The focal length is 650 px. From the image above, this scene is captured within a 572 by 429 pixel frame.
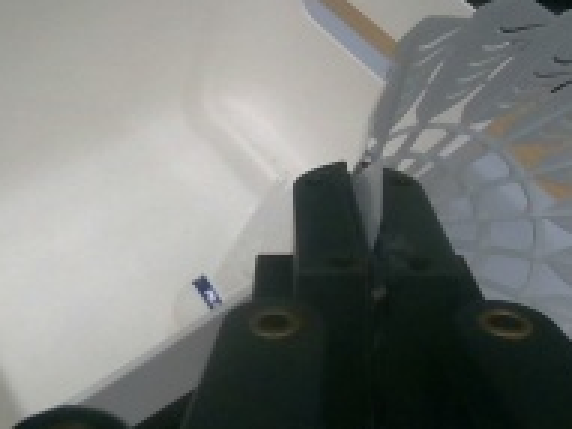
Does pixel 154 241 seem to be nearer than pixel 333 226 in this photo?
No

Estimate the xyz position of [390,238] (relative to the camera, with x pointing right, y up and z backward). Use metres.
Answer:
(0.014, -0.003, -0.088)

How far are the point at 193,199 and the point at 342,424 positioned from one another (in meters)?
0.282

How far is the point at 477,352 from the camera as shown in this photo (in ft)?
0.220

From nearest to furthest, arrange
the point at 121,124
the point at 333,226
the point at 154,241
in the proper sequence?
the point at 333,226, the point at 154,241, the point at 121,124

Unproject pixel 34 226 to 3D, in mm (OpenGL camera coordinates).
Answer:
(-130, -6, -336)

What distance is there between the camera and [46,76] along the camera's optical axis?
1.026ft

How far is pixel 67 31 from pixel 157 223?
0.106 meters

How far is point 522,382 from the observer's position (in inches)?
2.47

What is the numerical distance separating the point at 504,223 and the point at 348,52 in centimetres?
16.9

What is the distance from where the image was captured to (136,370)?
15.7 centimetres

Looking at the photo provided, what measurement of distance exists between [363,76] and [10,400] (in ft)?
0.713

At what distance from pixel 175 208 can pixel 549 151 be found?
8.93 inches

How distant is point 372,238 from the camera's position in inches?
3.53

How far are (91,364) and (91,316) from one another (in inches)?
0.93

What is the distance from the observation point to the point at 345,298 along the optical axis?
0.081 m

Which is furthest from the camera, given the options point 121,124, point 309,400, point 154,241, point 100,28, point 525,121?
point 121,124

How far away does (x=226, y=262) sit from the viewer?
331 millimetres

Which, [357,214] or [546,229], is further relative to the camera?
[546,229]

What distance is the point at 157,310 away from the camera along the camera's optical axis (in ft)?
1.038

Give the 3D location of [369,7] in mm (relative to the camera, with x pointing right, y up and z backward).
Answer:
(37, 92, -285)

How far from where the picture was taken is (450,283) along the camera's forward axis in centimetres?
7.8

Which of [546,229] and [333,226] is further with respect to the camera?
[546,229]
